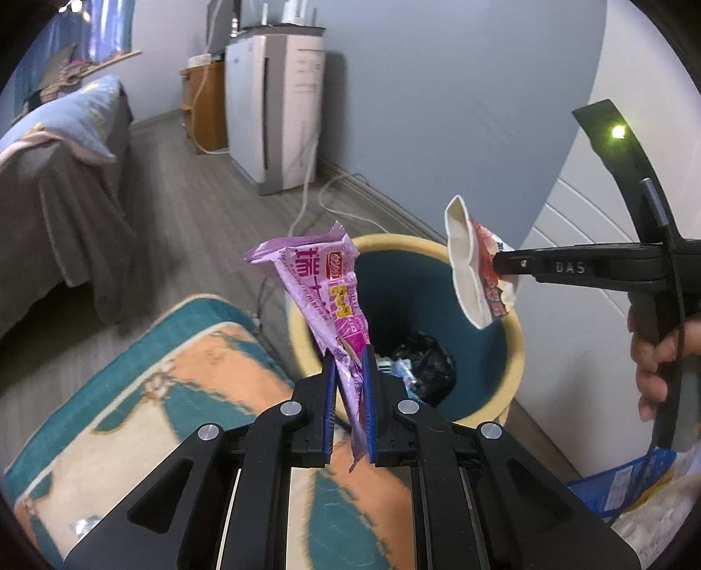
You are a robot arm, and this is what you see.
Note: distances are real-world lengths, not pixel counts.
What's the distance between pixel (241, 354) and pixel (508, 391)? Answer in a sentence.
Measured point to point, pixel (241, 354) and pixel (508, 391) are 264 millimetres apart.

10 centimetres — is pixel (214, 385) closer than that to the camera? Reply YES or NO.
NO.

